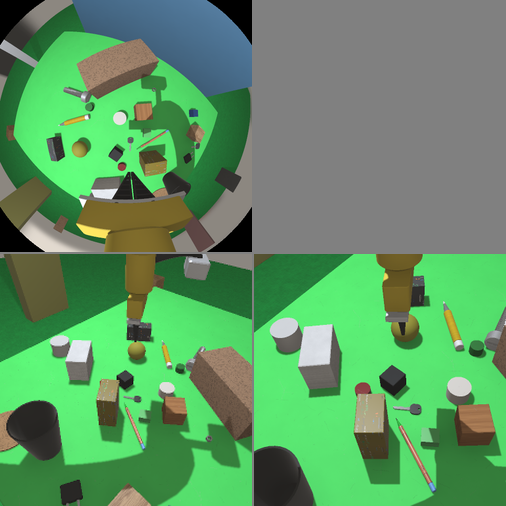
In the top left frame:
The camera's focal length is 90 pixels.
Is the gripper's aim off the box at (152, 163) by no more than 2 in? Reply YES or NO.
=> NO
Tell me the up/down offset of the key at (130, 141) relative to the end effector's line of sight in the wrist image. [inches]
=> 0.4 in up
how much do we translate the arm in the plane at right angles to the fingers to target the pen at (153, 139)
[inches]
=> 3.5 in to the right; 0.7 in up
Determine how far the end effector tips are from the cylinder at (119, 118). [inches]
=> 6.9 in
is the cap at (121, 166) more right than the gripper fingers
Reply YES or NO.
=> NO
